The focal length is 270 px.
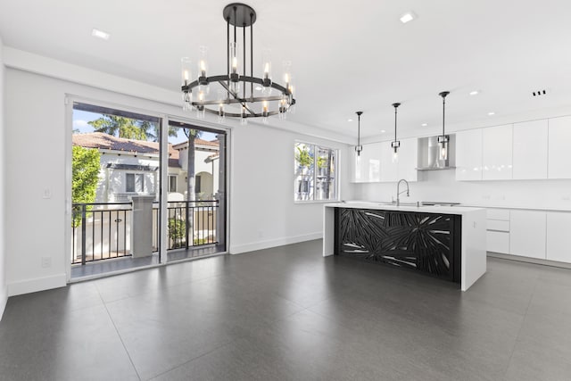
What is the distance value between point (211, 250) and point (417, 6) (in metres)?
4.85

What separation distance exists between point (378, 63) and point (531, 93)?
278 cm

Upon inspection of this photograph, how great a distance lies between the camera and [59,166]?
3.41 metres

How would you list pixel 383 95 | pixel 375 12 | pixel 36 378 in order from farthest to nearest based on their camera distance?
pixel 383 95 > pixel 375 12 > pixel 36 378

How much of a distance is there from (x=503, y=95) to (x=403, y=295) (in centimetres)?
353

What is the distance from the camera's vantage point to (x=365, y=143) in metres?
7.68

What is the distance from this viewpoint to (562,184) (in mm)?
4934

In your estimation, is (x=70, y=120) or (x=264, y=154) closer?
(x=70, y=120)

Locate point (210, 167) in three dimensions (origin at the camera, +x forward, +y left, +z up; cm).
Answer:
(529, 148, 45)

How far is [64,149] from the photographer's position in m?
3.44

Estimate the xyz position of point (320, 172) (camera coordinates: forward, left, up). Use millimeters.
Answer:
(7285, -950, 481)

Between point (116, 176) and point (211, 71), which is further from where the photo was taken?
point (116, 176)

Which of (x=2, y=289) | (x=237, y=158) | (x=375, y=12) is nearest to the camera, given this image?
(x=375, y=12)

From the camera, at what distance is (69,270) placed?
3523 millimetres

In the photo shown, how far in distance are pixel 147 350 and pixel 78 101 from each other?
10.9ft

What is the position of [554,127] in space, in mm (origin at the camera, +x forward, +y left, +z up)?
(4762, -4742, 1117)

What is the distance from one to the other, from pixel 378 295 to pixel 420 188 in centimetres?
454

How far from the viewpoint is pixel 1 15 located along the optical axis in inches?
95.3

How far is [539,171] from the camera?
4906mm

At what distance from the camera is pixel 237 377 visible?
1774 millimetres

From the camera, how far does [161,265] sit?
14.3ft

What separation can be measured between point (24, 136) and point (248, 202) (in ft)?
11.0
